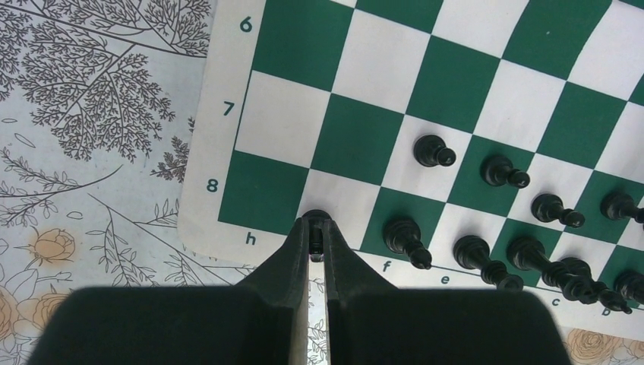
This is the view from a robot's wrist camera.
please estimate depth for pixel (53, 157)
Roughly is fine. 148 mm
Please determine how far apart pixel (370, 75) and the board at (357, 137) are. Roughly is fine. 29 mm
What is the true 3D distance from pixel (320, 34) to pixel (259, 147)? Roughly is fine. 58 mm
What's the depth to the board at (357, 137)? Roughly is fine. 157 mm
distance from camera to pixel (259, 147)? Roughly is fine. 154 mm
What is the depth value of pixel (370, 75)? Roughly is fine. 150 mm
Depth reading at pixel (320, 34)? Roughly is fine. 143 mm
